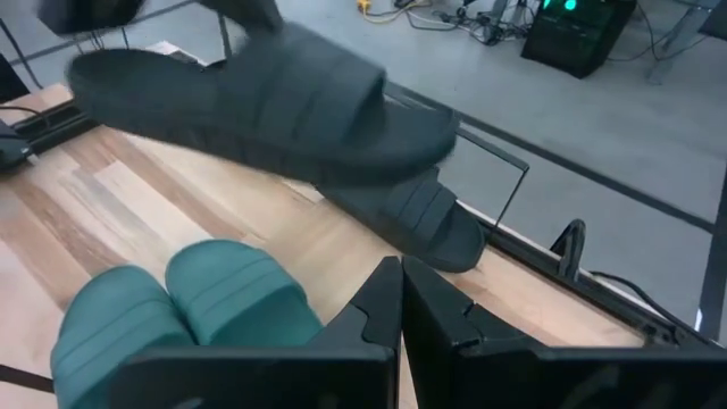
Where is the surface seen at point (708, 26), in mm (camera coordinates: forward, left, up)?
(2704, -2537, 1332)

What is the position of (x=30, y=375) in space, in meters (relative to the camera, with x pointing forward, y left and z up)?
(0.287, 0.262, -0.132)

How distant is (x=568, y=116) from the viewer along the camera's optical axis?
7.178ft

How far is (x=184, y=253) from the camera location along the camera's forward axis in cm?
38.9

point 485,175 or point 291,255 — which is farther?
point 485,175

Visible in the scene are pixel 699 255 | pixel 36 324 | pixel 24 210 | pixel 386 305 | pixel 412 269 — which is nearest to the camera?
pixel 386 305

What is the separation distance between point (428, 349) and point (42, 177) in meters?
0.694

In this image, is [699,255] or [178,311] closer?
[178,311]

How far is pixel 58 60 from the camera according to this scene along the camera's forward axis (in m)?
2.310

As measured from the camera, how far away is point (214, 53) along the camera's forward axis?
2438 millimetres

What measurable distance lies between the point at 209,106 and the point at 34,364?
39.0 centimetres

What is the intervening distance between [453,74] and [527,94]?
0.487 metres

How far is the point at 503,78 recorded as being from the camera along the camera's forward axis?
7.991 ft

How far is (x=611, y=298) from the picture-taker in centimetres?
45.2

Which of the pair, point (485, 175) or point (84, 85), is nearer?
point (84, 85)

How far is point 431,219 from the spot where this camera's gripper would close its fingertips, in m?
0.308

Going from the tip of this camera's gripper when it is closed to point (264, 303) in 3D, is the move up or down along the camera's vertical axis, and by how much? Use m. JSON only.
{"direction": "down", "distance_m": 0.067}

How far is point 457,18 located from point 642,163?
5.908 feet

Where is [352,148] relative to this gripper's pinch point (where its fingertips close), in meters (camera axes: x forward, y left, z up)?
(0.081, 0.016, 0.049)

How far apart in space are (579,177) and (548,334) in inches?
66.90

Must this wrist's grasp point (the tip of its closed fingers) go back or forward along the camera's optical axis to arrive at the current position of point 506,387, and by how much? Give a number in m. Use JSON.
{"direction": "back", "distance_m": 0.066}

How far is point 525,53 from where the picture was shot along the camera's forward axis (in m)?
2.618

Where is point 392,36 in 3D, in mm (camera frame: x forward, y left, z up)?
(2762, -212, 1280)

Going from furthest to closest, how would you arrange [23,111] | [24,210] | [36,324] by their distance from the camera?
1. [23,111]
2. [24,210]
3. [36,324]

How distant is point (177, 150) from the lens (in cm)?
60.2

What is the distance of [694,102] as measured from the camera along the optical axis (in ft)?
7.647

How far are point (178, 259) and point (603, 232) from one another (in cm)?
178.1
